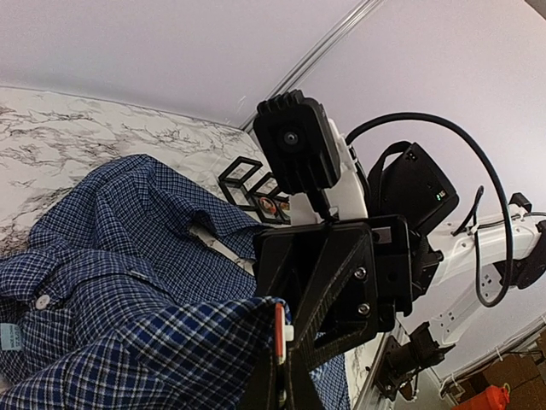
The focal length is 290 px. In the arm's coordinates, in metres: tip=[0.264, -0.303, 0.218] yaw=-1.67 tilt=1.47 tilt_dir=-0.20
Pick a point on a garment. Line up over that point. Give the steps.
Garment: at (198, 335)
Going straight down, the gripper lands at: (233, 382)
Error right in the picture ≈ -0.023 m
Error up in the picture ≈ 0.010 m
Picture right, in the arm's axes = (cos(yaw), sin(yaw)) = (cos(-1.67), sin(-1.67)) = (-0.099, -0.995)
Picture up, in the arm's axes = (-sin(yaw), cos(yaw)) = (0.995, -0.099)
Move = error right × picture right + error up × picture up = -0.023 × (-0.099, -0.995) + 0.010 × (0.995, -0.099) = (0.012, 0.022) m
Goal = tip + move = (0.264, -0.303) + (0.012, 0.022) = (0.276, -0.281) m
Distance to move = √(0.012² + 0.022²) = 0.025 m
Lined up already (within 0.02 m)? 0.025 ≥ 0.02, so no
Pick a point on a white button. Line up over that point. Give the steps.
White button: at (43, 302)
Going straight down, the gripper lands at: (233, 382)
Error right in the picture ≈ -0.100 m
Error up in the picture ≈ 0.050 m
Picture right, in the arm's axes = (cos(yaw), sin(yaw)) = (cos(-1.67), sin(-1.67)) = (-0.099, -0.995)
Picture up, in the arm's axes = (-sin(yaw), cos(yaw)) = (0.995, -0.099)
Move = error right × picture right + error up × picture up = -0.100 × (-0.099, -0.995) + 0.050 × (0.995, -0.099) = (0.060, 0.095) m
Goal = tip + move = (0.264, -0.303) + (0.060, 0.095) = (0.324, -0.208) m
Distance to move = √(0.060² + 0.095²) = 0.112 m
Lined up already (within 0.02 m)? 0.112 ≥ 0.02, so no
